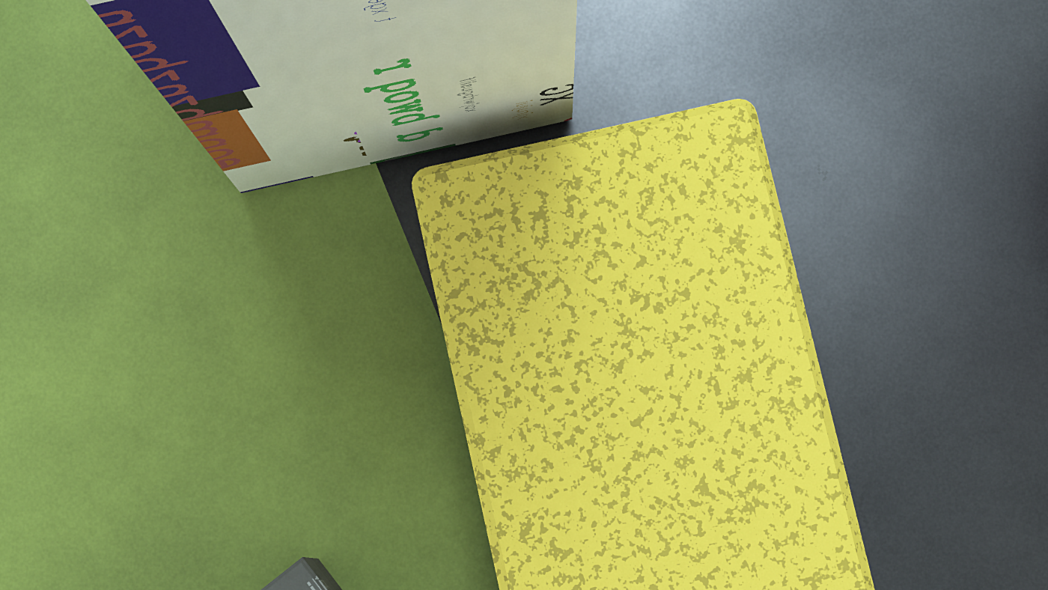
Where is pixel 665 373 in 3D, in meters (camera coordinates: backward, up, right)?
(-0.366, -0.015, 0.027)

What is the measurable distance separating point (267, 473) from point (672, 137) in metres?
0.107

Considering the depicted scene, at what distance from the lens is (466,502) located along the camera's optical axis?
388 mm

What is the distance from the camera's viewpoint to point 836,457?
36.4cm

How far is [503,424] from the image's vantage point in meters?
0.365

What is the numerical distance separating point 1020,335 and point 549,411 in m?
0.102

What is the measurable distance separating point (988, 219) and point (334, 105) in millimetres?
141

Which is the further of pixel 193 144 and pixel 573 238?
pixel 193 144

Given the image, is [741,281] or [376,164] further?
[376,164]

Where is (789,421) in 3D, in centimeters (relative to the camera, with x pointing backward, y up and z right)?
(-36.4, -2.4, 5.1)

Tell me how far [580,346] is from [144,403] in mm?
93

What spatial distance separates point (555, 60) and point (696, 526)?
92 mm

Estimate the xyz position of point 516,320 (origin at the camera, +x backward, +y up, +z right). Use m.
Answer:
(-0.368, -0.005, -0.001)

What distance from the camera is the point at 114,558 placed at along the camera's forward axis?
0.387m

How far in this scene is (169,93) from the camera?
0.317m

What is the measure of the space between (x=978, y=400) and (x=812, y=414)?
1.81 inches

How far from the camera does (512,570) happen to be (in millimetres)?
361

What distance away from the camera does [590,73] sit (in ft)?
1.318

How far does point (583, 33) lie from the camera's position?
40.3cm

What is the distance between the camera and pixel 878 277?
394mm
